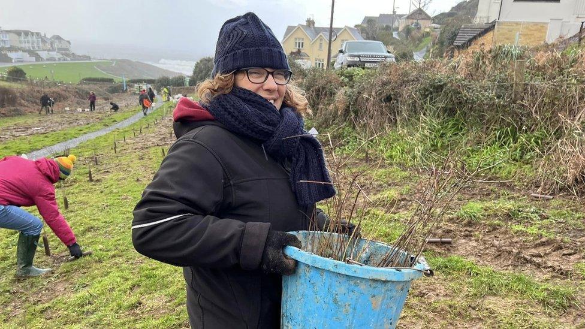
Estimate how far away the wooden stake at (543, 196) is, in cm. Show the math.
Edges: (529, 195), (553, 198)
True size ≈ 33.3 cm
Size in the image = sqrt((553 - 529)^2 + (198 - 195)^2) = 24 px
Focal length ≈ 360 px
Distance = focal length * true size / size in the image = 360 * 33.3 / 24 = 499.5 cm
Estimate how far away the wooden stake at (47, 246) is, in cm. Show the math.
Edges: (44, 234), (49, 256)
True size ≈ 30.7 cm
Size in the image = sqrt((49 - 44)^2 + (256 - 234)^2) = 23 px
Distance = focal length * true size / size in the image = 360 * 30.7 / 23 = 480.5 cm
